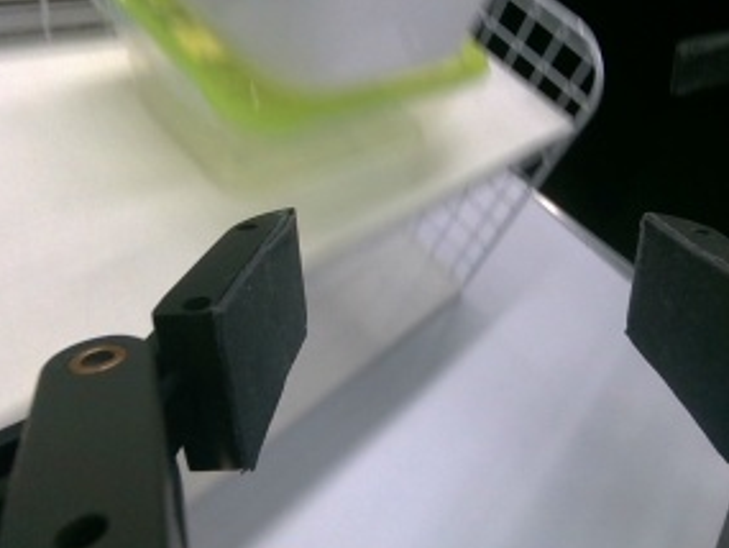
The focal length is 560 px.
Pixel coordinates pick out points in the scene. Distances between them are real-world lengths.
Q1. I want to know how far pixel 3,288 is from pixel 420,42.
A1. I'd say 0.172 m.

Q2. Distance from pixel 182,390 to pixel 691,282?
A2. Estimated: 0.079 m.

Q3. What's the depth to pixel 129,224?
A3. Estimated at 0.207 m.

